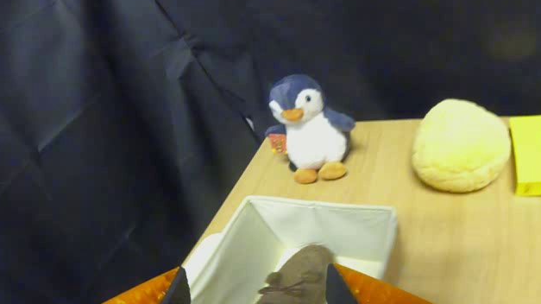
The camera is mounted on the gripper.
<question>Give me the depth of the plush penguin at pixel <308, 127>.
A) 1.026 meters B) 0.250 meters C) 2.077 meters D) 0.507 meters</question>
<answer>D</answer>
<question>Ranking the cream fabric storage box at pixel <349, 223> and pixel <387, 168> by distance from the camera, which comes out farther?
A) pixel <387, 168> B) the cream fabric storage box at pixel <349, 223></question>
<answer>A</answer>
<question>Quick one: depth of pixel <428, 117>?
A) 1.607 meters B) 0.216 meters C) 0.422 meters D) 0.824 meters</question>
<answer>C</answer>
